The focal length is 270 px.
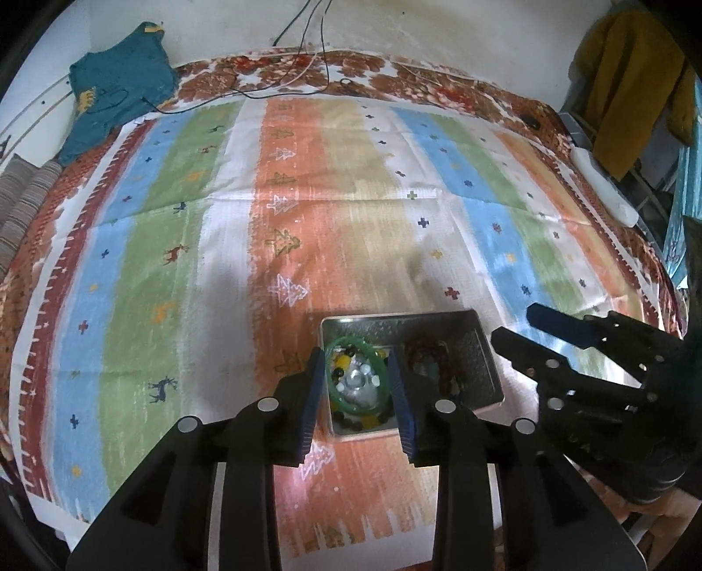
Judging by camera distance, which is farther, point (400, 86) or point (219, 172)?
point (400, 86)

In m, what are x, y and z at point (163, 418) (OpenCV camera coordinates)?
(-0.177, 0.118, 0.180)

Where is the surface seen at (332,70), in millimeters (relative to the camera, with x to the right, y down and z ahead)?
(-74, -690, 642)

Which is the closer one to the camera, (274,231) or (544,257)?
(274,231)

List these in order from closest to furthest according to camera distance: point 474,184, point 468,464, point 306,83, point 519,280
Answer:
point 468,464 < point 519,280 < point 474,184 < point 306,83

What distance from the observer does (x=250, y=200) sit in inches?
13.14

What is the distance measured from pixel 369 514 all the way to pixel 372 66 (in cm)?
106.8

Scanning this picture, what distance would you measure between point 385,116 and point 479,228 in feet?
1.229

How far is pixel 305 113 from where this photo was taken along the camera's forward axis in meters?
0.489

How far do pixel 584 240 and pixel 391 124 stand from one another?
21.27 inches

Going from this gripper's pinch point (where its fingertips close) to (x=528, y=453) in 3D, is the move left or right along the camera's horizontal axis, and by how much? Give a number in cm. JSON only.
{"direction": "right", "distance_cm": 4.7}

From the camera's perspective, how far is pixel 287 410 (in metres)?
0.078

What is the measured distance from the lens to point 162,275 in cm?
25.5

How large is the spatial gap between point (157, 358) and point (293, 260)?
185 mm

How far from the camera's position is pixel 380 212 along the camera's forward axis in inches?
14.28

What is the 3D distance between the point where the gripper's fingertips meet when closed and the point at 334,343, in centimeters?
9.6

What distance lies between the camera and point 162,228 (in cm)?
28.6

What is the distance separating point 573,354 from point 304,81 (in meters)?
0.886

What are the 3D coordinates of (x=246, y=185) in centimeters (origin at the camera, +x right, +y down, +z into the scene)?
(-15.8, -15.1, 34.8)

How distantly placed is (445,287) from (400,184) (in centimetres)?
18.8

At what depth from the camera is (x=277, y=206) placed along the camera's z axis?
33.7cm

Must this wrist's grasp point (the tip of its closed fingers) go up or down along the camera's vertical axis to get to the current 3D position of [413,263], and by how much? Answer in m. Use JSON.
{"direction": "up", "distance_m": 0.067}

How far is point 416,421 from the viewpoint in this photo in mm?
73

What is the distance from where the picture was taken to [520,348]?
128mm

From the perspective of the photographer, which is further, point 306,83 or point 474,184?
point 306,83

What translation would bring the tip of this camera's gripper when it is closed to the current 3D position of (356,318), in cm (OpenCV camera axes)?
(0.1, -1.3, 7.5)

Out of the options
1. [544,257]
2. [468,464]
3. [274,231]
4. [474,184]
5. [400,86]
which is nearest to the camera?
[468,464]
